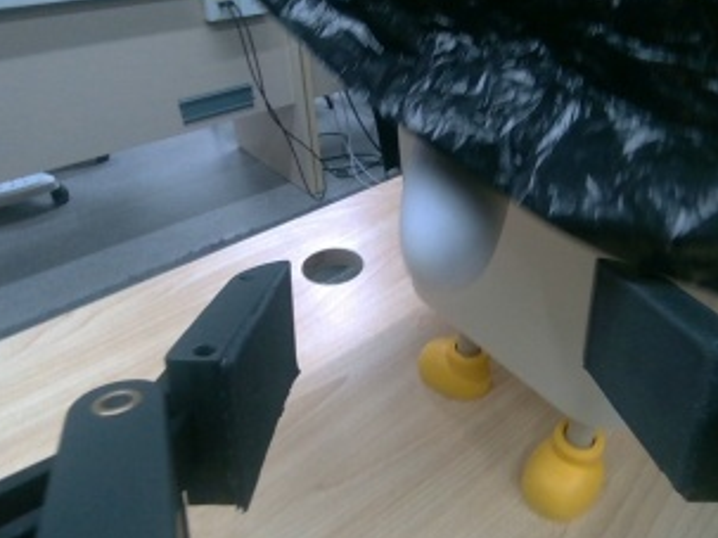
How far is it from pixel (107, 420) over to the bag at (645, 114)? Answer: 9.4 cm.
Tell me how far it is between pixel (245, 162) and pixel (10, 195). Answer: 73.8 cm.
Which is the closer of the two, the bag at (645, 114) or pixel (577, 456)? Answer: The bag at (645, 114).
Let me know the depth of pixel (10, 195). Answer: 164.0 cm.
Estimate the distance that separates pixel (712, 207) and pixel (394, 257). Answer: 34.3 cm.
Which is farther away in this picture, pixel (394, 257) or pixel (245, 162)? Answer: Pixel (245, 162).
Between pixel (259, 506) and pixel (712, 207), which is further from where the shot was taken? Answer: Pixel (259, 506).
